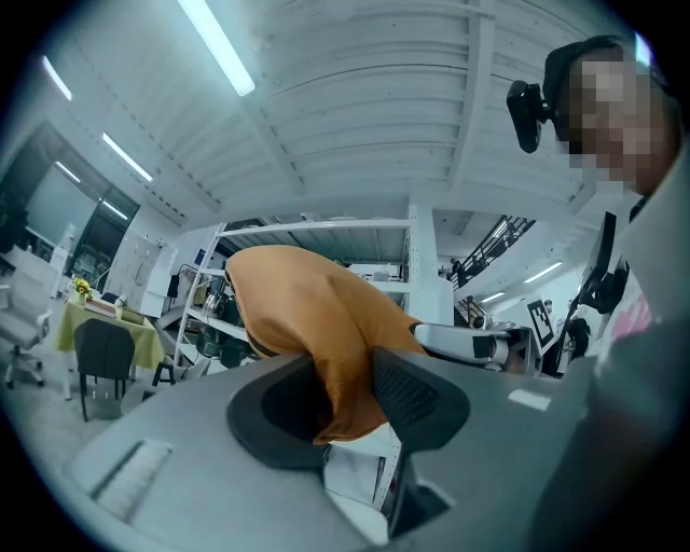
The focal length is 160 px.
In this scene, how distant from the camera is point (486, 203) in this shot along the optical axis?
1463 millimetres

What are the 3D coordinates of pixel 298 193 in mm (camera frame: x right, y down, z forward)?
(-654, -1063, 2013)

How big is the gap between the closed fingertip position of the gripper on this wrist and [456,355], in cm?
8.7

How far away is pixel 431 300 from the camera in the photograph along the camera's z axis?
3.969ft

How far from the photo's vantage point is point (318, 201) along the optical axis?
200.2cm

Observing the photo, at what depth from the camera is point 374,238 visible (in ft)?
4.002

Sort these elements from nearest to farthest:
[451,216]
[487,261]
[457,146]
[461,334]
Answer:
[461,334]
[457,146]
[487,261]
[451,216]

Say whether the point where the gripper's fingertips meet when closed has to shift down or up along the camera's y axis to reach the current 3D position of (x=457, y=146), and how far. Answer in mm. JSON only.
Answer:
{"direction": "up", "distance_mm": 1279}

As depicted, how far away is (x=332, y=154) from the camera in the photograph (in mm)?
1597

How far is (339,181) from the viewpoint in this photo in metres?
1.950

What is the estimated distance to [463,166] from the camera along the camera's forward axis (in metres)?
1.223

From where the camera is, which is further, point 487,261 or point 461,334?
point 487,261

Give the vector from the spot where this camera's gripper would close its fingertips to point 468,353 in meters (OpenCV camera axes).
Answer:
(0.096, 0.016, 0.001)

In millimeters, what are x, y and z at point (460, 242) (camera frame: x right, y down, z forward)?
(5477, -1456, 6798)

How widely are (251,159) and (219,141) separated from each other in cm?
50.2

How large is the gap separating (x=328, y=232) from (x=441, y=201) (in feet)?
4.412

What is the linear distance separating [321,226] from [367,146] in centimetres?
112.0

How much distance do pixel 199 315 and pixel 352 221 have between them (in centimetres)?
152.3

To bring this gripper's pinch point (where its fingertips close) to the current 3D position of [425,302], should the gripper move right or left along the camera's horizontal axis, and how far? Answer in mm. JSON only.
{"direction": "right", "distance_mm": 620}

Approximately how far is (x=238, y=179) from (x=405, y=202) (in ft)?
7.967

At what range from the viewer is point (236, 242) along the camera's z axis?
5.254 feet

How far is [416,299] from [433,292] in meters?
0.561

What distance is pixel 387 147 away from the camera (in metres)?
1.413

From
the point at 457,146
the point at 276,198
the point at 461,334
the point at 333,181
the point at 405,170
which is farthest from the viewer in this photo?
the point at 276,198

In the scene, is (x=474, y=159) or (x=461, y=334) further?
(x=474, y=159)

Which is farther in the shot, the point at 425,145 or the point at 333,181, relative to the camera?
the point at 333,181

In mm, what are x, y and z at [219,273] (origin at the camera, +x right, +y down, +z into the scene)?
(-1147, 9, 1246)
